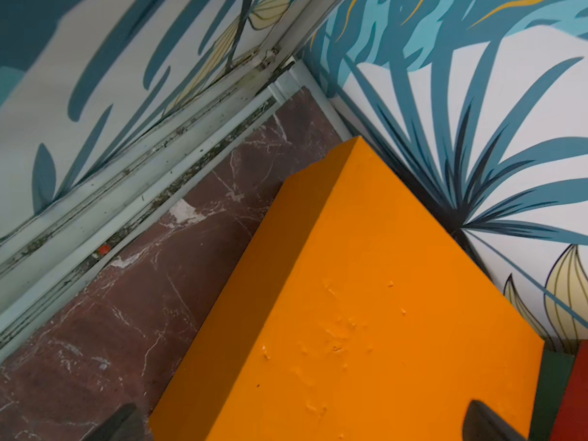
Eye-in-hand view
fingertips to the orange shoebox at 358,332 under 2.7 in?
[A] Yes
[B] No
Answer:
B
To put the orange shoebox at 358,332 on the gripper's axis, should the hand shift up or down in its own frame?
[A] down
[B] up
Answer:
A
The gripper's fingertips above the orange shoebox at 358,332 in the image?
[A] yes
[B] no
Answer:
B
